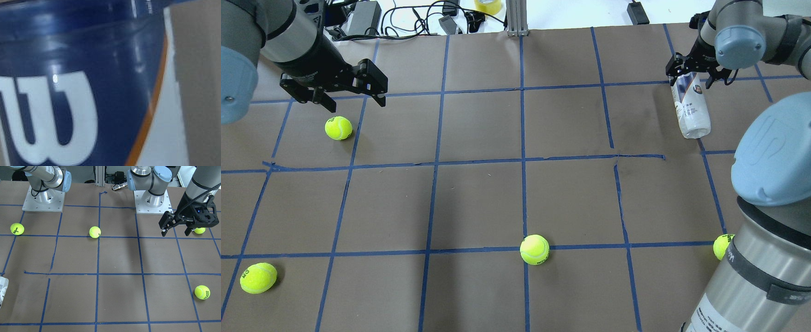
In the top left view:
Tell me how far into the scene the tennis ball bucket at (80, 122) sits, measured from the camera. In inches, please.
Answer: 5.3 inches
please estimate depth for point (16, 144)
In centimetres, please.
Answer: 14.5 centimetres
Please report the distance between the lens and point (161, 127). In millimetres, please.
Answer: 149 millimetres
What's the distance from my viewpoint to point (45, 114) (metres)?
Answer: 0.135 metres
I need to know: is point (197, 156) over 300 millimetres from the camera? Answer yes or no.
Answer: No
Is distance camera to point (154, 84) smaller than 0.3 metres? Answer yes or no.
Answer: Yes
